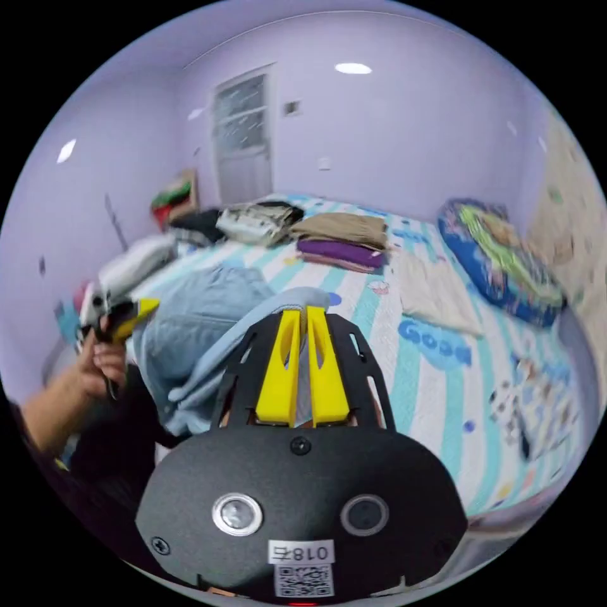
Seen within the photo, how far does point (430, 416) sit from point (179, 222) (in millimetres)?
1277

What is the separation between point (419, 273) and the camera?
58.4 cm

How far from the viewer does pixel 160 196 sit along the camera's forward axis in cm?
154.9

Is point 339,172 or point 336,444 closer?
point 336,444

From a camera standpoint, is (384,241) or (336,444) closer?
(336,444)

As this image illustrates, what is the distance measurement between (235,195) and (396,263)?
1.978 meters

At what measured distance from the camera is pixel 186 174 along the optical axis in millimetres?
1720

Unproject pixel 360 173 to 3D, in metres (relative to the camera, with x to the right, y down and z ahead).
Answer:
(0.456, -1.092, 1.140)

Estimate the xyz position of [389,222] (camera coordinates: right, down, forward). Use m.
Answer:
(0.593, -0.603, 1.053)

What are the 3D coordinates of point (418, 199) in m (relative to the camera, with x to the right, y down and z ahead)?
(0.901, -0.867, 1.066)

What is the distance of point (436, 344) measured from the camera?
0.393 m

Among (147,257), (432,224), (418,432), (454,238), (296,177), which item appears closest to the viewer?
(418,432)

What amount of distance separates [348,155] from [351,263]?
3.861ft

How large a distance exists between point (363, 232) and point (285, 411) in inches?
25.83

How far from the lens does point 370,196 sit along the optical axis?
4.020 feet

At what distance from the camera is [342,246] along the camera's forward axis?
60.7cm

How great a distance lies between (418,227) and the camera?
1.021 meters

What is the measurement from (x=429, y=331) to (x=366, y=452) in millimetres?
512

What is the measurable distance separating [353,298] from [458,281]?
1.597 feet

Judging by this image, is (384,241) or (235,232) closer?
(384,241)

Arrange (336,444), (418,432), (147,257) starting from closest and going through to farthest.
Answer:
(336,444) < (418,432) < (147,257)

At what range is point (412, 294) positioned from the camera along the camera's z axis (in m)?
0.490

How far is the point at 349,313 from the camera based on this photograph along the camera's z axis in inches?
18.74
